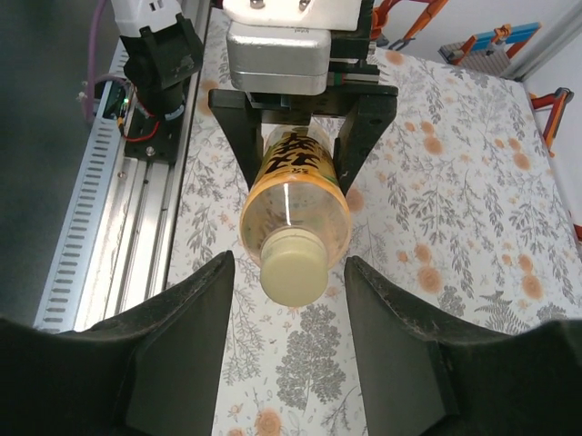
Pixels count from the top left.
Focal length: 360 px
1. How big is the sideways gap from the hand to the yellow cap, and which way? Tell me briefly.
Should be 0.2 cm to the right.
2. What distance is the yellow cap from the camera at? Answer in a sentence.
The depth is 14.8 cm.
